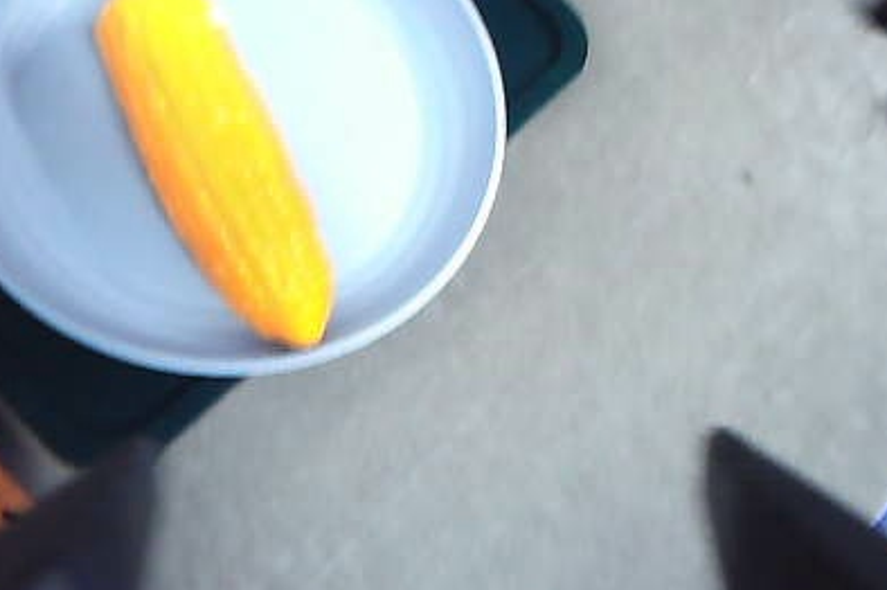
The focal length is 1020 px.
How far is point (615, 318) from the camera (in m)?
0.407
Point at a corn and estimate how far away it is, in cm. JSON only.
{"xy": [217, 161], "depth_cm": 34.9}
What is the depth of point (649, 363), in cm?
40.5
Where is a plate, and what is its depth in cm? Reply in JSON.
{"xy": [397, 37], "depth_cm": 41.4}
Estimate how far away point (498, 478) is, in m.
0.375
